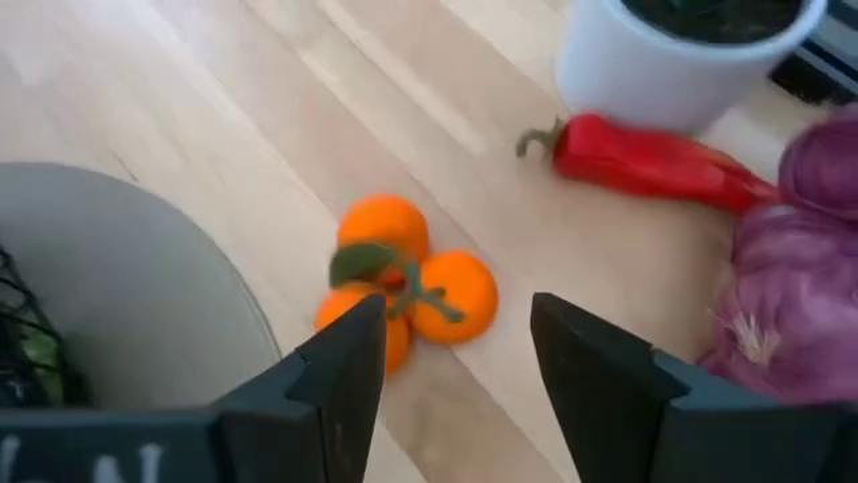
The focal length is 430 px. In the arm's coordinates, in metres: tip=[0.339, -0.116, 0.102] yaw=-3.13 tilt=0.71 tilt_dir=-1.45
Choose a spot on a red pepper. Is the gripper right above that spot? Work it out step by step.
Red pepper: pixel (641, 163)
Spot straight below the gripper: (471, 354)
Gap right in the image: about 0.091 m
Gap up in the image: about 0.093 m
Image right, in the arm's axes = (cos(yaw), sin(yaw)) = (cos(-3.13), sin(-3.13)) = (-1.000, -0.012)
Image up, in the arm's axes = (-sin(yaw), cos(yaw)) = (0.012, -1.000)
Move = gap right * image right + gap up * image up = 0.091 * (-1.000, -0.012) + 0.093 * (0.012, -1.000) = (-0.090, -0.094) m
Target = tip + move = (0.339, -0.116) + (-0.090, -0.094) = (0.249, -0.210) m
Distance to move = sqrt((-0.090)^2 + (-0.094)^2) = 0.130 m
Lined up (within 0.02 m)? 0.130 >= 0.02, so no
